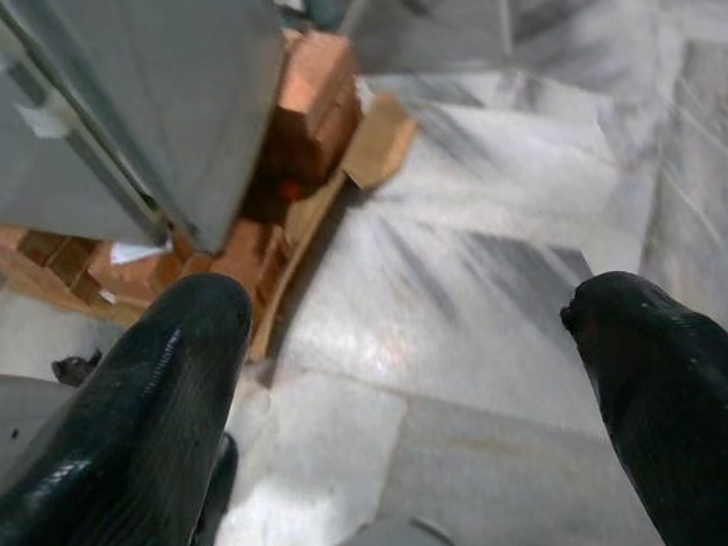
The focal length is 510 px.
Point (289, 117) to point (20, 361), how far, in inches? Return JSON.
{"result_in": 23.9}

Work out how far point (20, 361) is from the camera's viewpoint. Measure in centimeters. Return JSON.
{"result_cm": 87.8}

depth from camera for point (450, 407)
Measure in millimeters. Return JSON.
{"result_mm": 763}

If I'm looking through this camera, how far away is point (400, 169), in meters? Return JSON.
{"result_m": 0.996}

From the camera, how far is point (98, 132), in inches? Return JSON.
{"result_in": 20.6}

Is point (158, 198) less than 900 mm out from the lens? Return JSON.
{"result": true}

